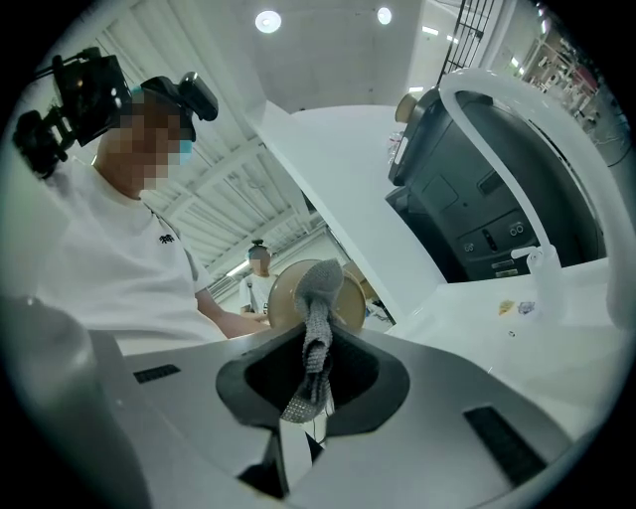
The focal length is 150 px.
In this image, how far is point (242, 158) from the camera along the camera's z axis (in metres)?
1.484

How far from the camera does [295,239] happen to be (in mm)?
3540

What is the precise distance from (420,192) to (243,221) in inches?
108.11

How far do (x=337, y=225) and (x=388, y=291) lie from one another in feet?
1.133

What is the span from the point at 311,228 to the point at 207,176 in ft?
7.885

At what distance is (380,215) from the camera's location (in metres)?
0.605

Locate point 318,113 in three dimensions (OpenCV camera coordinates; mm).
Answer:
(11, -2362, 2056)

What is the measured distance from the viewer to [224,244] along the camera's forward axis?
2.804 m

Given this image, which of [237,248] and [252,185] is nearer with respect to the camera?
[252,185]

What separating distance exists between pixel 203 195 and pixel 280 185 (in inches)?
47.11

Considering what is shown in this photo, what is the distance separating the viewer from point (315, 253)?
11.335 feet

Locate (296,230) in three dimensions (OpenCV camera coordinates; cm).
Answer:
(-50.7, -50.0, 354.1)

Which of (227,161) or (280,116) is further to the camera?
(227,161)

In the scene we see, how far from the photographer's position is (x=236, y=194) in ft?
6.579

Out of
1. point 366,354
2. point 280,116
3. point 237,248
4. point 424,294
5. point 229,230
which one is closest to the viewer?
point 366,354

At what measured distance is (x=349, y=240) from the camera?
0.619 meters

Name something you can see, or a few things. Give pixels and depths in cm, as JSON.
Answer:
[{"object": "cloth", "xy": [316, 297], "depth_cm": 10.5}]

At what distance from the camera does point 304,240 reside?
352.5 centimetres
